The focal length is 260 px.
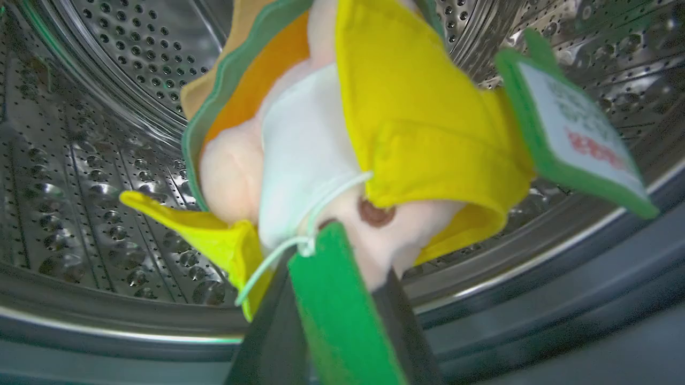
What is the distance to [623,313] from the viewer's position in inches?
3.21

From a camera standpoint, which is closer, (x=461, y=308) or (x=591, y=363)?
(x=591, y=363)

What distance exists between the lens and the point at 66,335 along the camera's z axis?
0.099 metres

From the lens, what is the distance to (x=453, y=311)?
11.8 centimetres

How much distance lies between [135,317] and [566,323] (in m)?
0.179

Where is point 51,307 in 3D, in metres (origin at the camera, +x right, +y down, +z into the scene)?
(-0.118, 0.049, 0.101)

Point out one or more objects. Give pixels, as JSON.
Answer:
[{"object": "green paper tag", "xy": [342, 321]}, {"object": "plush toy", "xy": [417, 134]}]

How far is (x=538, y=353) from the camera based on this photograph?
9.3cm

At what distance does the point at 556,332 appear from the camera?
93 millimetres

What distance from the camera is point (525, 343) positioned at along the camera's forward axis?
9.7 cm

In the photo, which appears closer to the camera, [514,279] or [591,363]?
[591,363]

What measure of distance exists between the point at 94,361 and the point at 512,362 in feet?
0.540

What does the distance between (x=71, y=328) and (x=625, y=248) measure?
0.218 m

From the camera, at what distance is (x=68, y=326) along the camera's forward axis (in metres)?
0.100

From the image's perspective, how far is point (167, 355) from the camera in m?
0.112

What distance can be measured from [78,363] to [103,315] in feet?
0.063

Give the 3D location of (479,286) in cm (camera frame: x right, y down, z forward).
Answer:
(6.5, 4.6, 11.8)
